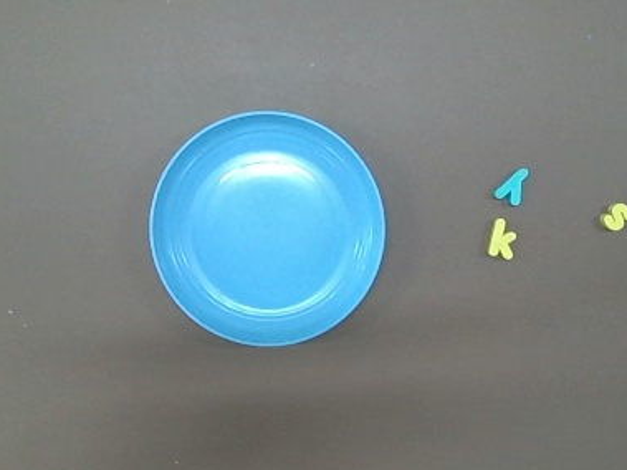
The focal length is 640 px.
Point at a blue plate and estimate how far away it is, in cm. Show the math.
Location: (265, 214)
Edge pixels: (184, 146), (349, 311)
Apparent size = √((349 - 184)² + (311 - 146)²) = 233 px
Actual size ≈ 19.7 cm
Distance from the camera = focal length × actual size / apparent size = 640 × 19.7 / 233 = 54.1 cm
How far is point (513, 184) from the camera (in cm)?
55.3
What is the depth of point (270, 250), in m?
0.558
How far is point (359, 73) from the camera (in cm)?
54.4
